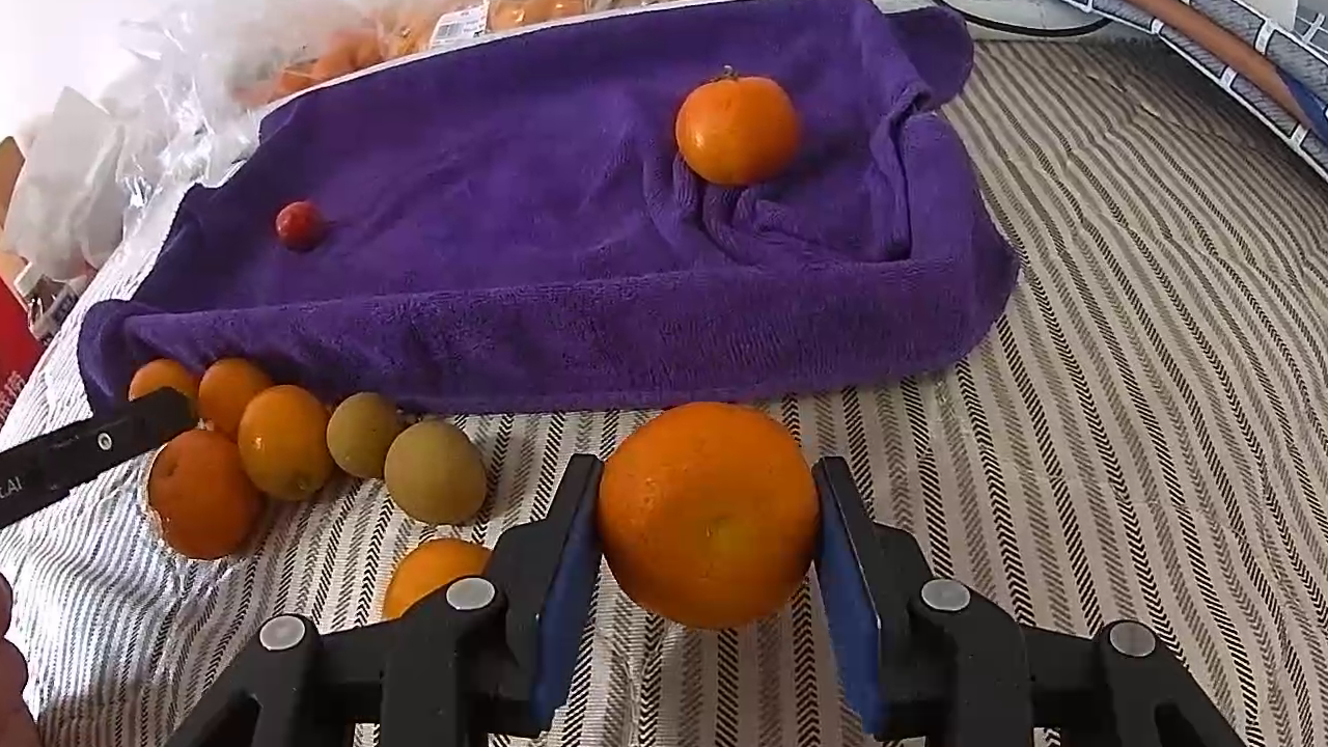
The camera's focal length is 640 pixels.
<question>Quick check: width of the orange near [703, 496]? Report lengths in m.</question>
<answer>0.037</answer>
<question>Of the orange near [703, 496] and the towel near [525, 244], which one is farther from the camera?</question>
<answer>towel</answer>
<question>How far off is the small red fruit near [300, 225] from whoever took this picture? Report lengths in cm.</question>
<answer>24.7</answer>
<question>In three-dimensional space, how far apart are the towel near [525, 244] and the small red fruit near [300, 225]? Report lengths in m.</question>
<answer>0.123</answer>
